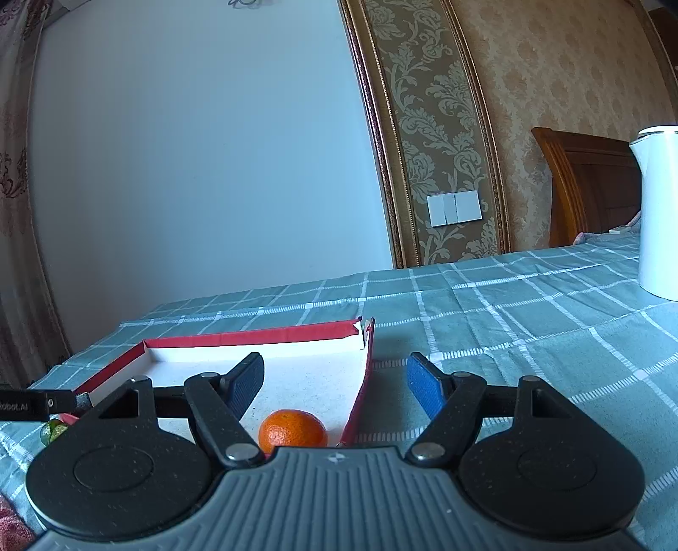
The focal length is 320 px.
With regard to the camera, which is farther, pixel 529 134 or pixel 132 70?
pixel 529 134

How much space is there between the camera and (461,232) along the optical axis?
88.5 centimetres

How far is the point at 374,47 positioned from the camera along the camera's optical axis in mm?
740

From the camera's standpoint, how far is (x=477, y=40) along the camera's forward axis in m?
0.81

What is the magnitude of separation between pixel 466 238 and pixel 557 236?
0.41 m

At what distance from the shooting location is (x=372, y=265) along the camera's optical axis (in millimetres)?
929

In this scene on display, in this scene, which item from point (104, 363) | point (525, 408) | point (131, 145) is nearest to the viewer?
point (525, 408)

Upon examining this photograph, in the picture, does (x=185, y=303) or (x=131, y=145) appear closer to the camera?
(x=185, y=303)

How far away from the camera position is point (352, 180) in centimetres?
87.5

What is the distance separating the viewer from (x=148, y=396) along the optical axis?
73mm

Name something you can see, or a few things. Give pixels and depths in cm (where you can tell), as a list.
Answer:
- white kettle (659, 212)
- orange (293, 430): 17.5 cm

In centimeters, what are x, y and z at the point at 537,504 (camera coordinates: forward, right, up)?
(3.5, 3.4, -3.8)

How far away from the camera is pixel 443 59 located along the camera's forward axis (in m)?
0.77

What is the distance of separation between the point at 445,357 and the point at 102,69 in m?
1.36

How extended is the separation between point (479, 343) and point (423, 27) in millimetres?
995

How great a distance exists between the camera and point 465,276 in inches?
21.07

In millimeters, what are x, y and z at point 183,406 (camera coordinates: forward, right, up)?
(82, -45, -37)

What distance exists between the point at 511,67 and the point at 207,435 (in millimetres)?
1337
